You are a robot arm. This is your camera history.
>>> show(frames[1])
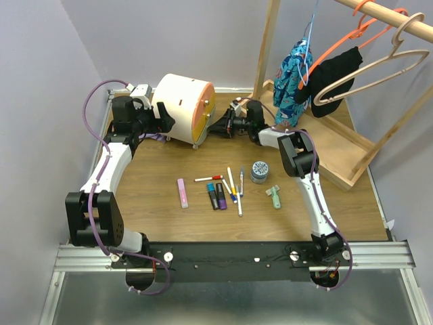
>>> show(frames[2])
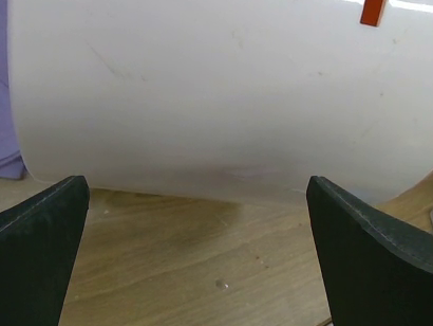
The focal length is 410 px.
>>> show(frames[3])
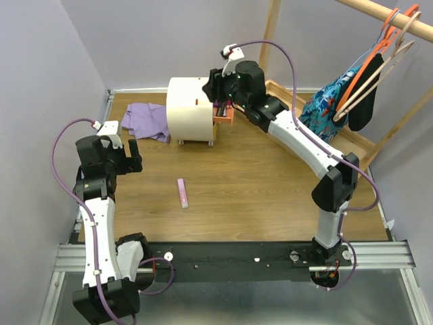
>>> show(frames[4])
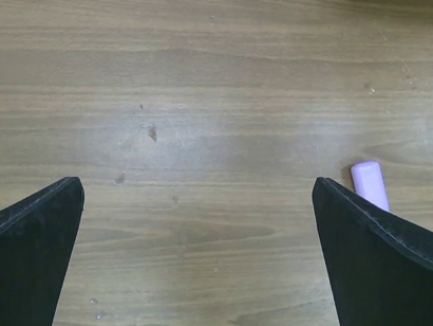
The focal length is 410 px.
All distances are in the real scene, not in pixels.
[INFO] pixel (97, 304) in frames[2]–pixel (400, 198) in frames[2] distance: 297 mm
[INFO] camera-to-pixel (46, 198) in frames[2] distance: 119 mm
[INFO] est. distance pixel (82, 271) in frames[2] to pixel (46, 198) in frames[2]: 213 mm
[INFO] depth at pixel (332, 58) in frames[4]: 364 mm
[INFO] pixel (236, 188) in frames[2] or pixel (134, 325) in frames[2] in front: pixel (236, 188) in frames[2]
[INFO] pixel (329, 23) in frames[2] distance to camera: 131 mm
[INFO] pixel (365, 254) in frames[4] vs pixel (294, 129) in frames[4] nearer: pixel (365, 254) in frames[4]
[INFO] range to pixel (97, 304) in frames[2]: 313 mm
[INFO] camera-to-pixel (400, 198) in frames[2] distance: 412 mm
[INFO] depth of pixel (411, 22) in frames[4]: 371 mm
